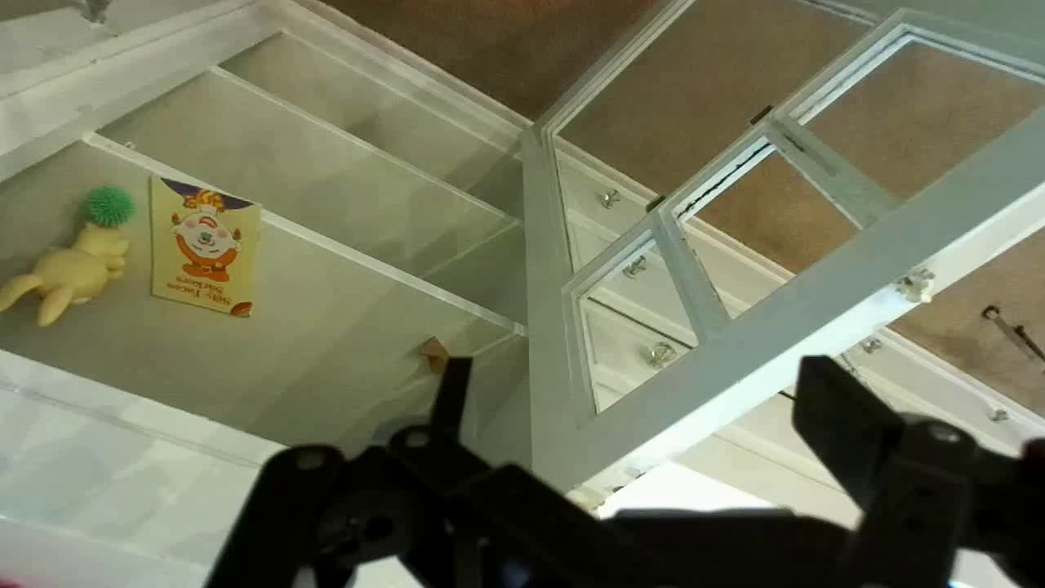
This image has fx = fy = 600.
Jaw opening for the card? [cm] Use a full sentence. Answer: The width of the card is 10.7 cm.
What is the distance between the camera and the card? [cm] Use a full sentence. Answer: Measured from the camera, the card is 63.2 cm away.
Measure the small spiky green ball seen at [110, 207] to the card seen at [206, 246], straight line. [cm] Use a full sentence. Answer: Going straight from the small spiky green ball to the card covers 9.0 cm.
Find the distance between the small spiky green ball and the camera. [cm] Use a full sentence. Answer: The small spiky green ball sits 58.8 cm from the camera.
